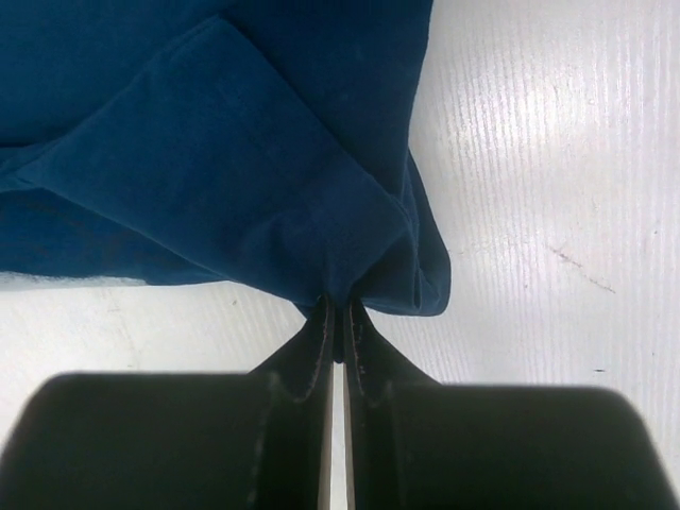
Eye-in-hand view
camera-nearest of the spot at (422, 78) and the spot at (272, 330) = spot at (422, 78)
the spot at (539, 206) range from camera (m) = 0.207
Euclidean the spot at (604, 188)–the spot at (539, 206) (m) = 0.030
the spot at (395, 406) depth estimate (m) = 0.035
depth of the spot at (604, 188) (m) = 0.200
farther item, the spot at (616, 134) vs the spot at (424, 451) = spot at (616, 134)
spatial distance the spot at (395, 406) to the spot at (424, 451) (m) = 0.005
